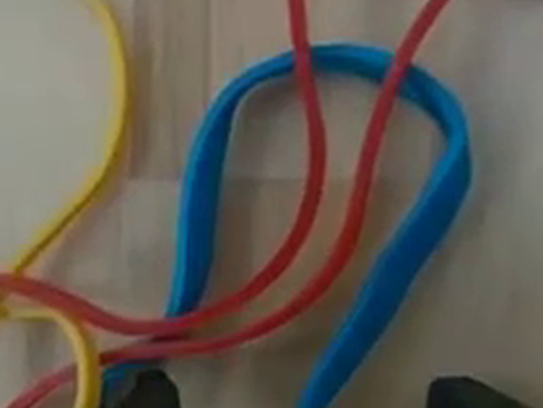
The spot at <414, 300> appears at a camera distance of 11.1 cm.
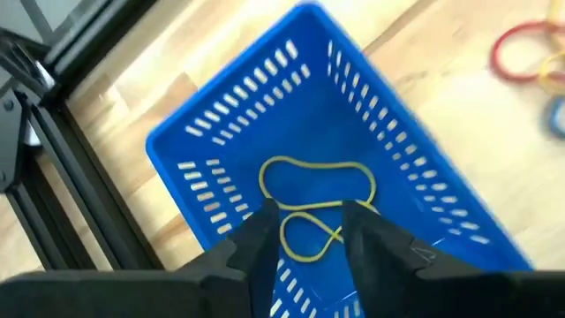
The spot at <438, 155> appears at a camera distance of 11.4 cm.
